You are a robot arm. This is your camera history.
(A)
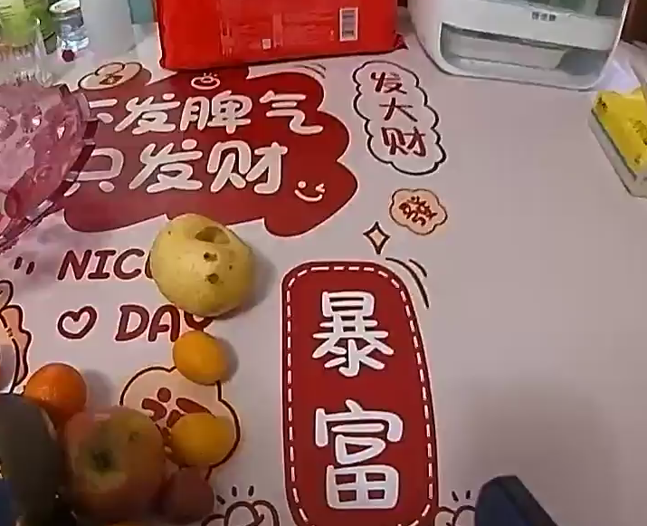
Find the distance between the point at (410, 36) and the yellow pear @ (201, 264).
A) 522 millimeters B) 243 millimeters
A)
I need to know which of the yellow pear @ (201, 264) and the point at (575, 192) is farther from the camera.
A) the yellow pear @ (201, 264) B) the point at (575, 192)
B)
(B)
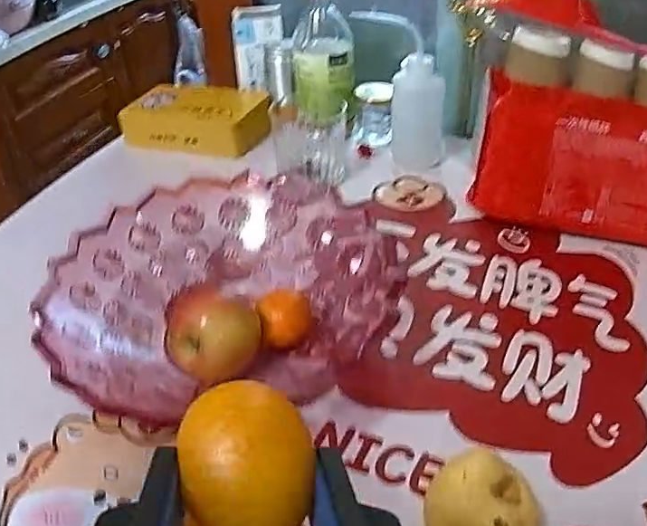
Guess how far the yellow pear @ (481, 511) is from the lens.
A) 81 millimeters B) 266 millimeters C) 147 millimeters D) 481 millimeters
B)
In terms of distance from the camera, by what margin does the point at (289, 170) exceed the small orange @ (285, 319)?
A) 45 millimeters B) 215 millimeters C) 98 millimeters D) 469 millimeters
B)
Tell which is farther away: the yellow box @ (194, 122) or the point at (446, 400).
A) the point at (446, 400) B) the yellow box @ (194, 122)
B)
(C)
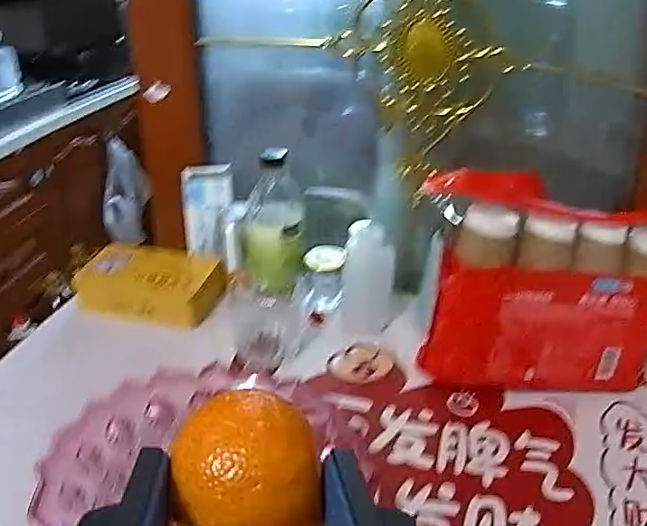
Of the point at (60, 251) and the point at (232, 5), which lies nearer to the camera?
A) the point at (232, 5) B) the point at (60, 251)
A)
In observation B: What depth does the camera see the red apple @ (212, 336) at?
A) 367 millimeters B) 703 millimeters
A)
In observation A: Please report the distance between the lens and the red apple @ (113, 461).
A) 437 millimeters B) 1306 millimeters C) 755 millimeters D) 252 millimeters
D)
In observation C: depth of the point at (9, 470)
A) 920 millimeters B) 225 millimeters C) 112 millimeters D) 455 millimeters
D)
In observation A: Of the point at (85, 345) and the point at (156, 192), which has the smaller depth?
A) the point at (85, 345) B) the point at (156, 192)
A)
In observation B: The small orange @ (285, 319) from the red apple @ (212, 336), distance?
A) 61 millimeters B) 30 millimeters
A)
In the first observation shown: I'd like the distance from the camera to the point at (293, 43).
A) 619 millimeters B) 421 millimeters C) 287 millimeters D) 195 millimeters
A)
